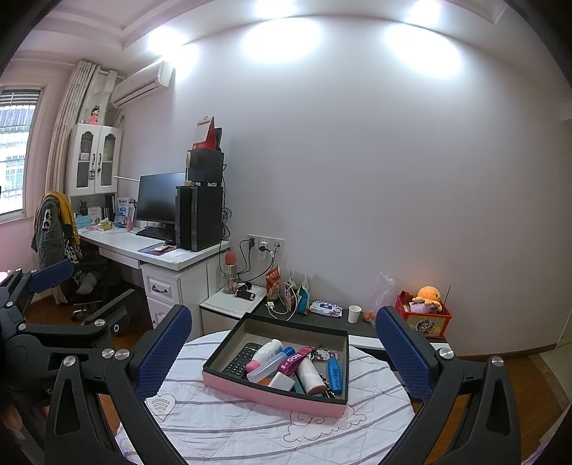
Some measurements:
Say the depth of the surface at (257, 59).
a) 1.2 m b) 1.7 m
a
Between the round table @ (222, 429) and the surface at (360, 336), which is at greater depth?
a) the round table @ (222, 429) b) the surface at (360, 336)
b
Which of the two, the surface at (338, 245) or the surface at (198, 365), is further from the camera?
a) the surface at (198, 365) b) the surface at (338, 245)
b
Is the surface at (205, 237) more remote from the camera than the surface at (237, 230)?
a) No b) Yes
a
From the camera, how far is the surface at (159, 131)?
a) 1.5 m b) 0.7 m c) 2.2 m d) 1.0 m
a
